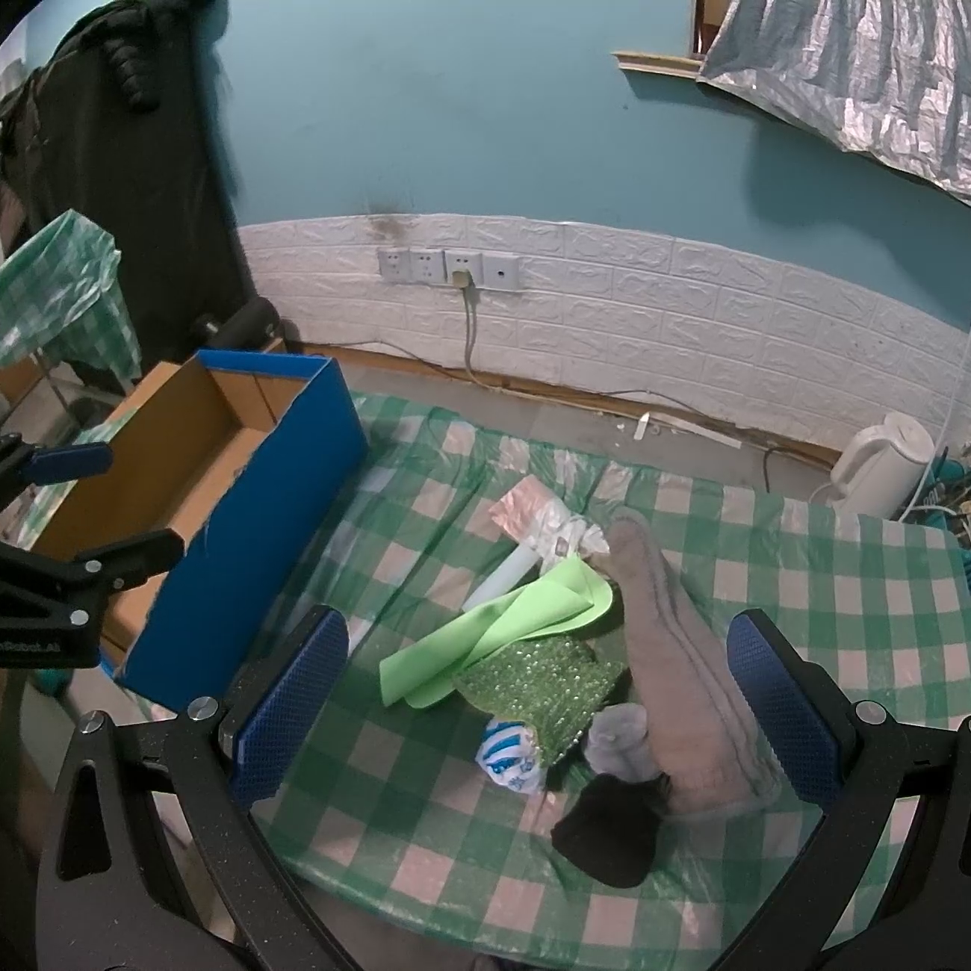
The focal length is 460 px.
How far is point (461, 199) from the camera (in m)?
0.74
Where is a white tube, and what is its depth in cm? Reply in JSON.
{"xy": [500, 579], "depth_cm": 32.9}
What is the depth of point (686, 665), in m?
0.23
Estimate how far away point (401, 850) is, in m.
0.21
